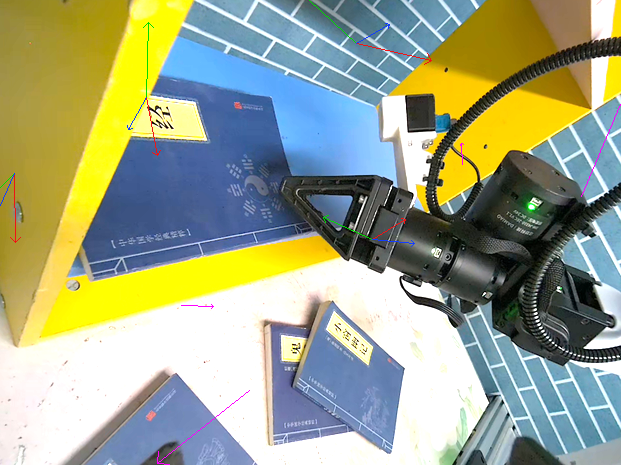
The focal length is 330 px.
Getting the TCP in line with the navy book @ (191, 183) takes 11.0 cm left and 2.6 cm up.
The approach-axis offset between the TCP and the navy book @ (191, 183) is 18.3 cm.
